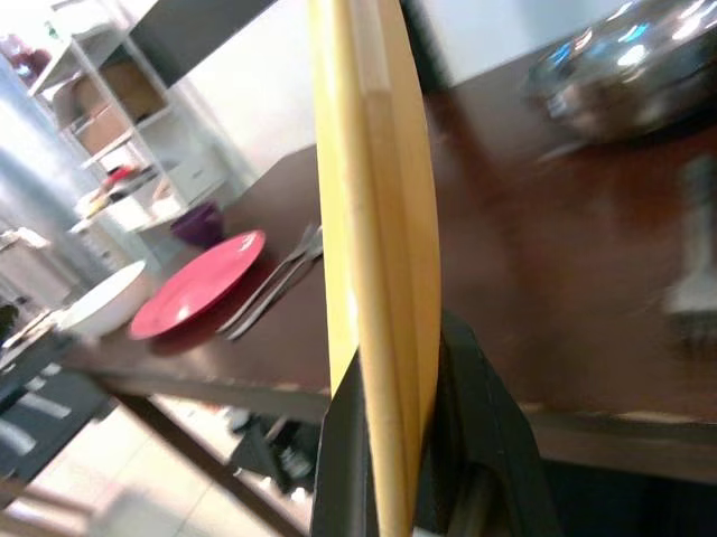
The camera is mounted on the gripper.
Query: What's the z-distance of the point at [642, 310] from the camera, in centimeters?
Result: 21.5 centimeters
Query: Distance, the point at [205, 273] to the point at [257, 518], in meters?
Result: 0.541 meters
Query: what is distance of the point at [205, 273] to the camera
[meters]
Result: 0.620 meters
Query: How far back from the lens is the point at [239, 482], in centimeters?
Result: 84.5 centimeters
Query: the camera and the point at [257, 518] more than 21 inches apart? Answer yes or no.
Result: Yes
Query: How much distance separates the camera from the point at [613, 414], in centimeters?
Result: 18.4 centimeters
